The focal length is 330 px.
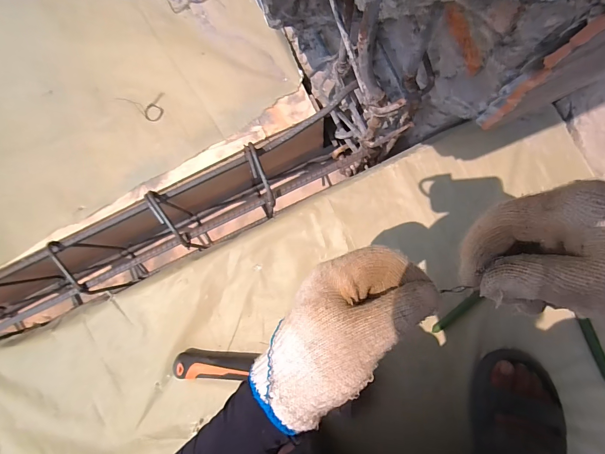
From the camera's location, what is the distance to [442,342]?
0.508 m

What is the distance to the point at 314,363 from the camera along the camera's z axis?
8.17 inches

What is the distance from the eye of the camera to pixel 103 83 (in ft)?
1.839

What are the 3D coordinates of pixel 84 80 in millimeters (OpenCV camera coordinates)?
(-373, -251, 563)

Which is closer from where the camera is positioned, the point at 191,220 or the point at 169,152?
the point at 169,152

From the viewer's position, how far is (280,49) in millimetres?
559

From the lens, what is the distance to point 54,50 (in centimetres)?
56.8

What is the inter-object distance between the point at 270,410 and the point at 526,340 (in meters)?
0.465

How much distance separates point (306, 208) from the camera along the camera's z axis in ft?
1.754

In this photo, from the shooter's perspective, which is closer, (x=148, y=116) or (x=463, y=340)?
(x=463, y=340)

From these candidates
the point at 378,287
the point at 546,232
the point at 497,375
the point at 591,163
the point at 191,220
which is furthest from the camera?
the point at 191,220

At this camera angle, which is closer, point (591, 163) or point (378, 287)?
point (378, 287)

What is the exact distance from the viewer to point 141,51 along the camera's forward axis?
1.847 ft

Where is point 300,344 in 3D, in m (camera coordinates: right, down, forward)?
(-0.001, 0.077, 0.216)

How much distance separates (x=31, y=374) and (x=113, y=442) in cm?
17.6

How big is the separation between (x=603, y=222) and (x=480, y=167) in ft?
1.257

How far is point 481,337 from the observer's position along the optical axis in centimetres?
50.6

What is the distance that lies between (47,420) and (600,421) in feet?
2.814

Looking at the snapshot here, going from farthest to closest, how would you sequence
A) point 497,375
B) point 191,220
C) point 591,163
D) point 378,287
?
point 191,220 → point 591,163 → point 497,375 → point 378,287

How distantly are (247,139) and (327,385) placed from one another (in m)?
0.434

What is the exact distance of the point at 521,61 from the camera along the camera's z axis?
215mm

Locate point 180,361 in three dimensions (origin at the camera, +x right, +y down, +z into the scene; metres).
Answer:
(-0.188, 0.207, 0.507)

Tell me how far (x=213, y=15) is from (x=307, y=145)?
0.306 meters
